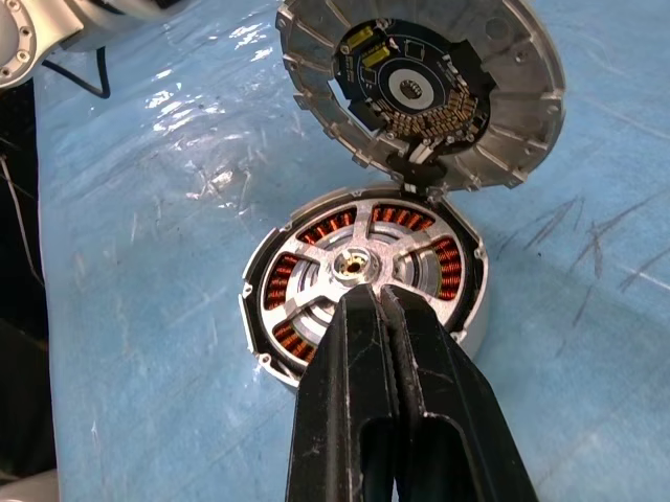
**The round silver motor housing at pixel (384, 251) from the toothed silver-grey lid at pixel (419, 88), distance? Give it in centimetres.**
5.5 centimetres

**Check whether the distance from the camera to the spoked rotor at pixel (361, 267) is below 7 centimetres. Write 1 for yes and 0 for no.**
0

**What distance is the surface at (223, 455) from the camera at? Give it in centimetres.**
16.2 centimetres

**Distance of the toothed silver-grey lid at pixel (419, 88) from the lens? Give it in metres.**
0.128 metres

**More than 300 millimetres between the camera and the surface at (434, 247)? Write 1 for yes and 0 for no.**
0

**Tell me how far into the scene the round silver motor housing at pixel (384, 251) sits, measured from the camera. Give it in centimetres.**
14.7 centimetres

